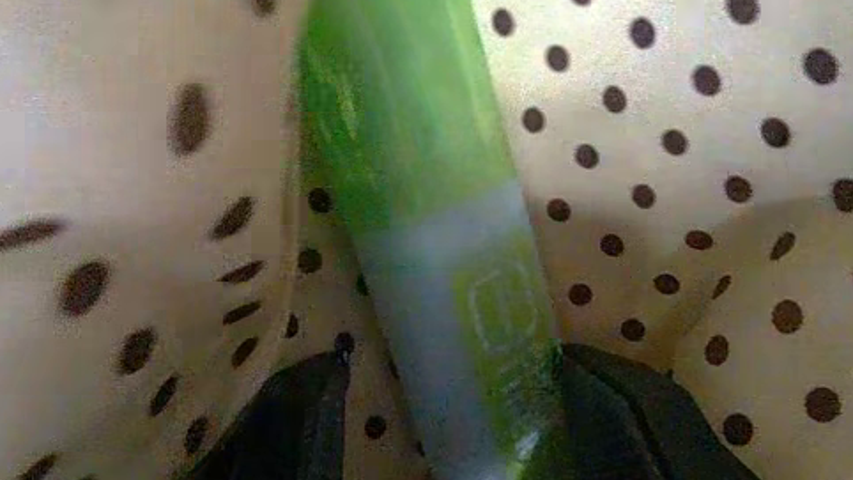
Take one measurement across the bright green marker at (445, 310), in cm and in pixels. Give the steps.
Actual size ≈ 2.3 cm
Endpoints: (381, 328), (545, 284)
Size in the image = √((545 - 381)² + (328 - 284)²) = 170 px
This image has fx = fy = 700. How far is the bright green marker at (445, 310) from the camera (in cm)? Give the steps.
Distance = focal length × actual size / size in the image = 700 × 2.3 / 170 = 9.5 cm
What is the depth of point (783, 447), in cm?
8.7
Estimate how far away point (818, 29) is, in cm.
8.4
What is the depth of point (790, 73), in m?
0.086
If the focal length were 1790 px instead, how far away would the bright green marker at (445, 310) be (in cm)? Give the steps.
Distance = focal length × actual size / size in the image = 1790 × 2.3 / 170 = 24.2 cm
